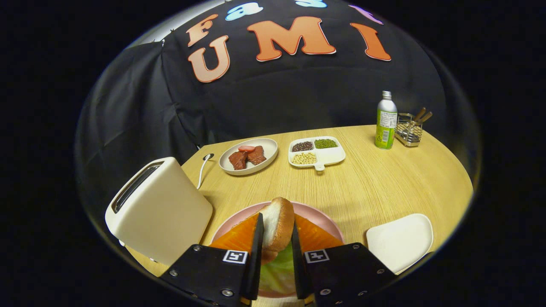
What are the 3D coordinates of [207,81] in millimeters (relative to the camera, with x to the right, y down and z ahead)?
(-403, -522, 626)

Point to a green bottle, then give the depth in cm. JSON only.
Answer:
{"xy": [386, 121], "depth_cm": 29.4}

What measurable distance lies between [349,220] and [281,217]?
16.3 centimetres

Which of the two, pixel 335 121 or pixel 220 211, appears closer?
pixel 220 211

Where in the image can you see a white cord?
[200,180]

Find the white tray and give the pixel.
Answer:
[401, 241]

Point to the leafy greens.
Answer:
[277,270]

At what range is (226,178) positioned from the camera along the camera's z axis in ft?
1.324

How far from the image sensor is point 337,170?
33.4 centimetres

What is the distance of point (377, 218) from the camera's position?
0.584 feet

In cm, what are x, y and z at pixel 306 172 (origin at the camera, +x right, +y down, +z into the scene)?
(7.7, 4.0, 35.6)

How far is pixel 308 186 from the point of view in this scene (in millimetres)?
310

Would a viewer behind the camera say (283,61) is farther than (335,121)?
No

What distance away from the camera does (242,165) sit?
1.356 feet

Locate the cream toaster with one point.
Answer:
(160, 209)

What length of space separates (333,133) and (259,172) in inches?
13.96

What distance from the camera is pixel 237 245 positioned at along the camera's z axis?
0.080m

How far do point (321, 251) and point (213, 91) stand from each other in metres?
0.891

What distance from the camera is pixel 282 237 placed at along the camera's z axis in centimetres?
9.5

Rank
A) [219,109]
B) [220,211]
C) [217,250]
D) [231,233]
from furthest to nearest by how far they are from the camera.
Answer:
[219,109]
[220,211]
[231,233]
[217,250]

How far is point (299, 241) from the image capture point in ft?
0.281

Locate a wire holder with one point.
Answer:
[409, 130]

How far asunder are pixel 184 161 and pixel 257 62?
0.839 meters
